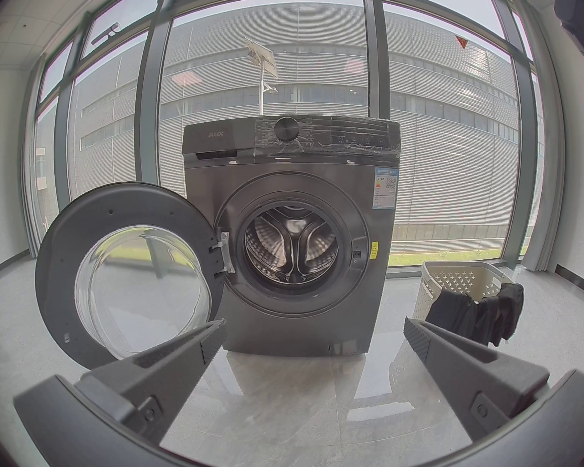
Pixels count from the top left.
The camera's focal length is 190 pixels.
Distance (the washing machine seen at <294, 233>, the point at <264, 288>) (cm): 20
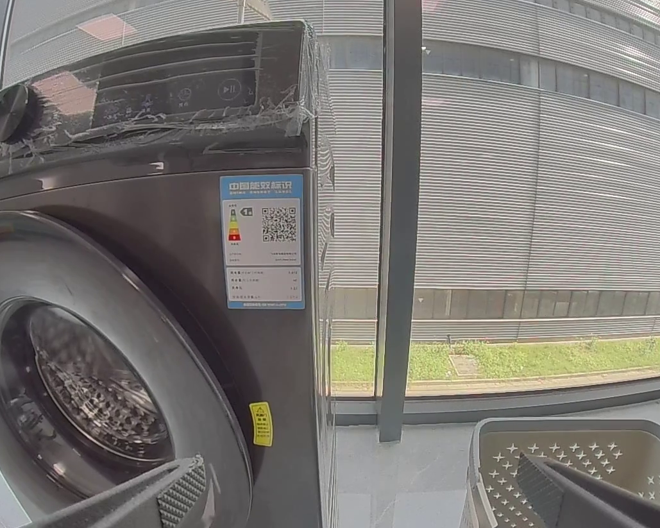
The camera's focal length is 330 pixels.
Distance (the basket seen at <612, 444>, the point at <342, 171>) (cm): 86
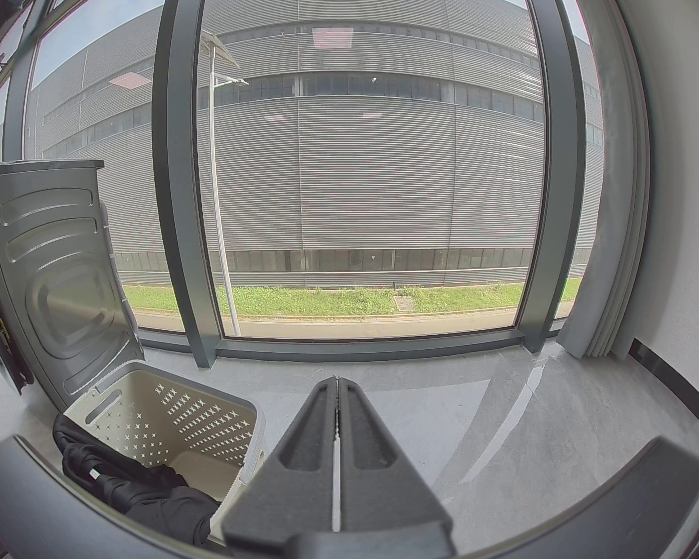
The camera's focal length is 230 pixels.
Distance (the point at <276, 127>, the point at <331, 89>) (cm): 23
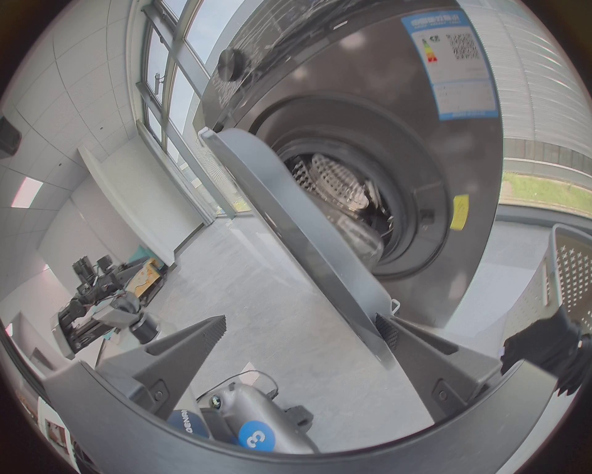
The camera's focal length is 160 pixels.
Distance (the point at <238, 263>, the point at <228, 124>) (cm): 125
